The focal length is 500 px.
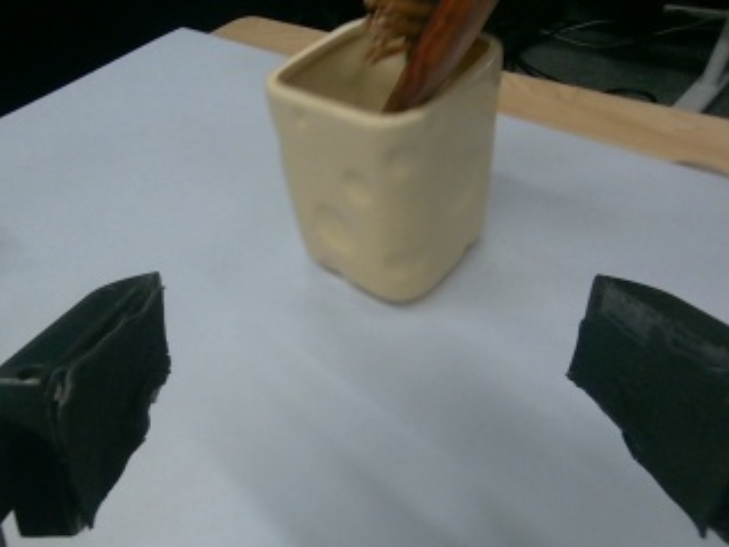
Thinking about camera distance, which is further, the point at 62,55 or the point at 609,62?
the point at 609,62

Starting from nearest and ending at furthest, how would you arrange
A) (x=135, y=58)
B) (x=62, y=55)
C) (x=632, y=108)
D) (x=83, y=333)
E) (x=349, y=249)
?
1. (x=83, y=333)
2. (x=349, y=249)
3. (x=632, y=108)
4. (x=135, y=58)
5. (x=62, y=55)

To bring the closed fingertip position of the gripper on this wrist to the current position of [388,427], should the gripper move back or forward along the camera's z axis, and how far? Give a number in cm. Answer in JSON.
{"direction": "forward", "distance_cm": 10.6}

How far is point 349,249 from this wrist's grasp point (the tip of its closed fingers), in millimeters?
133

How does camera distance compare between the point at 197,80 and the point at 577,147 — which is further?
the point at 197,80

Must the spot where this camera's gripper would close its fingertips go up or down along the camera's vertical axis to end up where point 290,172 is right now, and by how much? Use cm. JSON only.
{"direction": "up", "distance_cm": 5.5}

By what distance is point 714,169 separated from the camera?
1.071ft

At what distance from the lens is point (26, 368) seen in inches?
2.25

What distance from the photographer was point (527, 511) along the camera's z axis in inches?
7.56

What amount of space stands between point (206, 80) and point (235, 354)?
33.1 centimetres

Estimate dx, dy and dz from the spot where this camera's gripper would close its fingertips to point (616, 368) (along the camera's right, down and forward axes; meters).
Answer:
(0.043, 0.009, -0.026)

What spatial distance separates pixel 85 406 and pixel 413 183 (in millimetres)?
160

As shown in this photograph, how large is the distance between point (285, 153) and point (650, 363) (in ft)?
0.593

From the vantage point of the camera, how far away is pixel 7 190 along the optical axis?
0.378 m

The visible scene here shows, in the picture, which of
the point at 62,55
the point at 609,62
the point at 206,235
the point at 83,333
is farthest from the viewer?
the point at 609,62

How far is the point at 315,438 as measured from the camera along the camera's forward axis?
21.8 centimetres

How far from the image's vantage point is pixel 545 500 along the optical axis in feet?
0.637

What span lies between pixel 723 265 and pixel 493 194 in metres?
0.122

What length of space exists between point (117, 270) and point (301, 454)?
0.584ft

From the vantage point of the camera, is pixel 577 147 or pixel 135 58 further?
pixel 135 58

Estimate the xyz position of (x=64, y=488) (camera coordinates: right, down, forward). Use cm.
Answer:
(-3.8, 2.7, 5.9)

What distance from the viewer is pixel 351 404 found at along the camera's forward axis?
22.7 centimetres

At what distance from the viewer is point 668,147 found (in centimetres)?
35.8

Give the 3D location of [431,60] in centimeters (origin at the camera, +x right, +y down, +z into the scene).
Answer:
(2.3, -7.3, 17.1)

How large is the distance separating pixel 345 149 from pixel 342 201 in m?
0.030

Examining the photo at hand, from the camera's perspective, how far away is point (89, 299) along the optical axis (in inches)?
2.96

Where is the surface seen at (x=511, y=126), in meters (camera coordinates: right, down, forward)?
(0.105, -0.106, 0.367)
